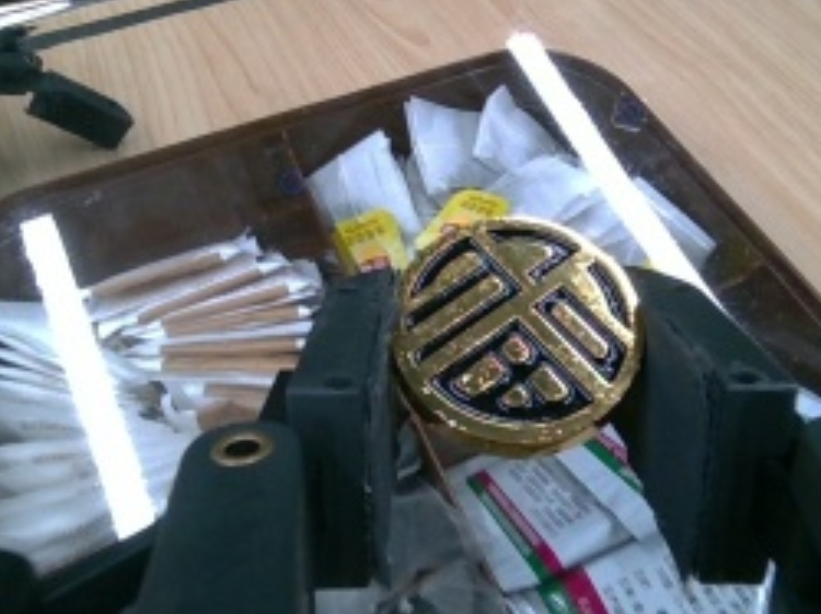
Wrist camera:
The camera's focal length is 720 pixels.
Imagine a barrier running down the right edge of the frame. Which would be nearer to it sideways, the sachets at 175,323 or the knob? the knob
To place a cup beside the sachets at 175,323 on the side away from the knob, should it go right or left of the sachets at 175,323 in the image? left
